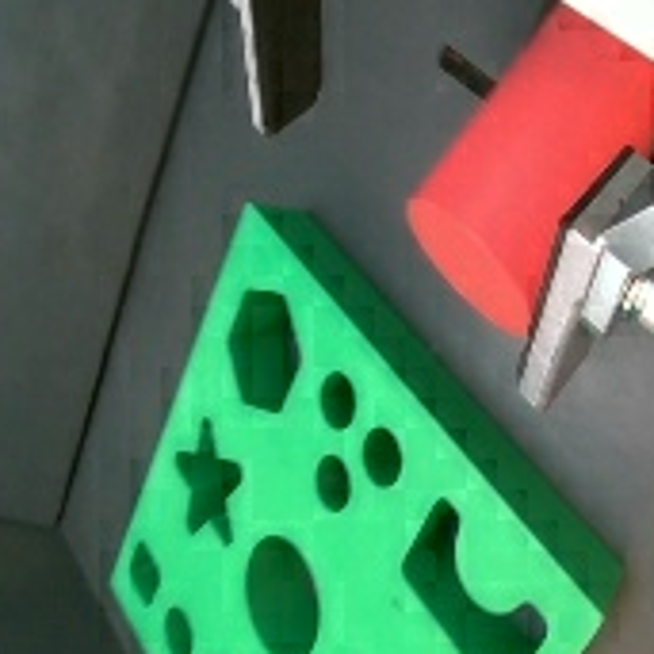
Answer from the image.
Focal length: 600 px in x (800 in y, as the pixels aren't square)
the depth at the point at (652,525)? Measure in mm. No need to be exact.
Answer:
257 millimeters
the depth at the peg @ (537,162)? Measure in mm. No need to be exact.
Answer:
180 millimeters
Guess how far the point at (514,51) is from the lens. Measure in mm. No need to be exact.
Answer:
289 millimeters
